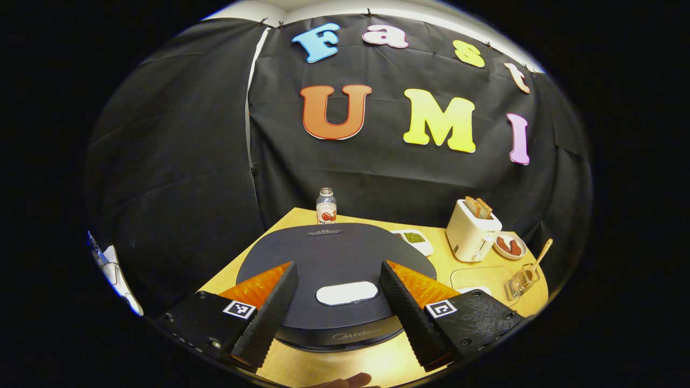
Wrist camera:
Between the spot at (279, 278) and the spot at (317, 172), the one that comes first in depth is the spot at (279, 278).
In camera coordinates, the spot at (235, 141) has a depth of 61.8 centimetres.
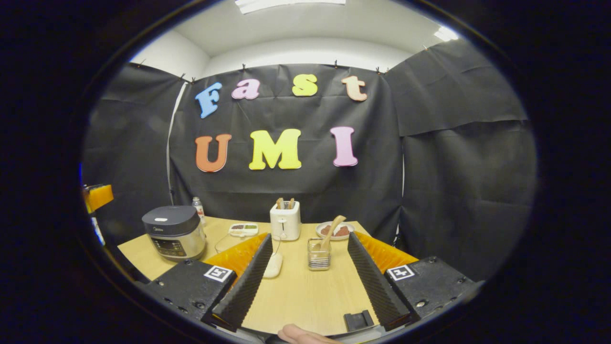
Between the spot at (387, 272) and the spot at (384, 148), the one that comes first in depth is the spot at (387, 272).
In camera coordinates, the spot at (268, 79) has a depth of 101.6 centimetres.
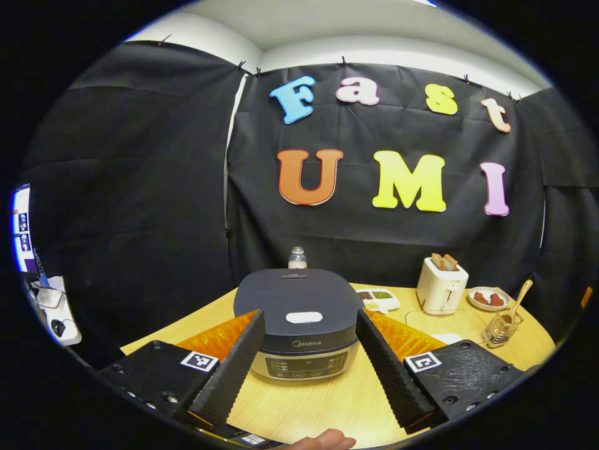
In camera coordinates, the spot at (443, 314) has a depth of 42.0 centimetres.
